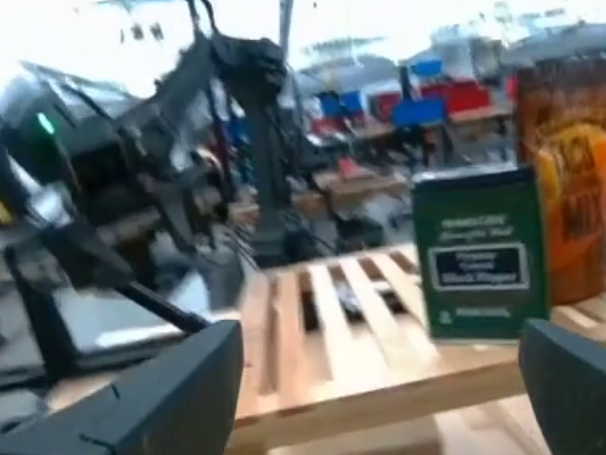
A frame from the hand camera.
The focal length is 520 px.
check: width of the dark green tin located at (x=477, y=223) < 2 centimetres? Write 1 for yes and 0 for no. 0
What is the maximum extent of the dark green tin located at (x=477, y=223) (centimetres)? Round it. About 8 centimetres, I think.
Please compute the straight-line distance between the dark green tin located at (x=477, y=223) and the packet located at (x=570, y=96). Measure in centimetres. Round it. About 9 centimetres, straight-line.
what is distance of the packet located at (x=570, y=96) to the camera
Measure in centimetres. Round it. Looks like 26 centimetres.
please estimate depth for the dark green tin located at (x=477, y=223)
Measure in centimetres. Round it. Maybe 24 centimetres.
